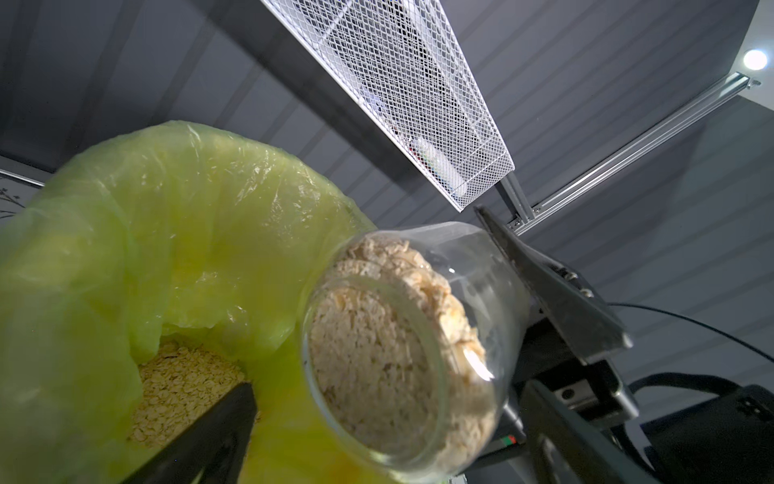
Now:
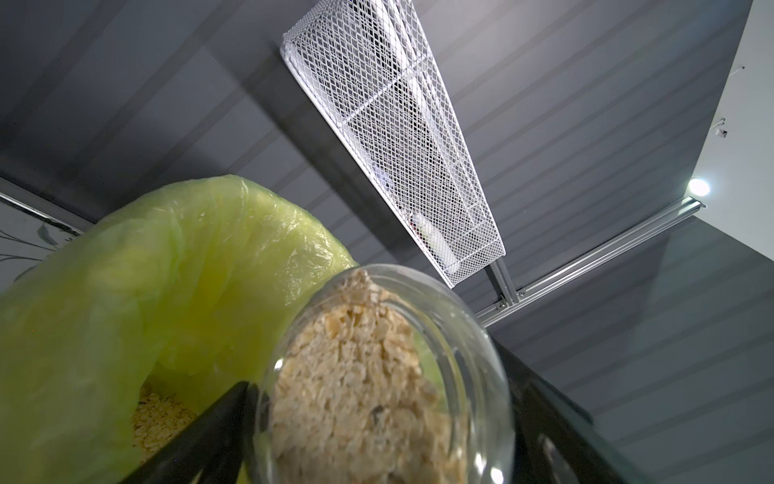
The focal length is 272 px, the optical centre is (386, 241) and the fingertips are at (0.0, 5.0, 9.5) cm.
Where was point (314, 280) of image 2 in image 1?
[306, 224]
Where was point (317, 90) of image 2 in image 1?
[285, 7]
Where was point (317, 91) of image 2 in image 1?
[285, 9]
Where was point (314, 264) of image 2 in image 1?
[302, 207]
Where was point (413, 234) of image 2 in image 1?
[414, 160]
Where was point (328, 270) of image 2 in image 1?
[318, 210]
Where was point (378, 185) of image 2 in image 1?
[369, 111]
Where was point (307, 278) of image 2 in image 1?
[297, 223]
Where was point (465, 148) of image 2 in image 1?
[461, 53]
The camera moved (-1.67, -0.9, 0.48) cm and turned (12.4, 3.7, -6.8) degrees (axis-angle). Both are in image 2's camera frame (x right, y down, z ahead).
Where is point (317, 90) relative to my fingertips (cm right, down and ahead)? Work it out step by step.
Match in image 1: (285, 7)
Lens distortion: small, but non-square pixels can throw off triangulation
Estimated depth ≈ 23.1 cm
Right of the camera ≈ -5.9 cm
Down from the camera ≈ -12.0 cm
From the fingertips = (right, down, depth) - fingertips = (-5.9, -12.0, 23.1) - (0.0, 5.0, 9.5) = (-5.9, -17.0, 13.6) cm
Between the fingers? no
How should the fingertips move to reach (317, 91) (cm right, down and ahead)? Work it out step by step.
Match in image 1: (285, 9)
Lens distortion: small, but non-square pixels can throw off triangulation
Estimated depth ≈ 23.1 cm
Right of the camera ≈ -5.9 cm
Down from the camera ≈ -11.9 cm
From the fingertips = (right, down, depth) - fingertips = (-5.9, -11.9, 23.1) - (0.0, 5.0, 9.5) = (-5.9, -16.9, 13.6) cm
Between the fingers? no
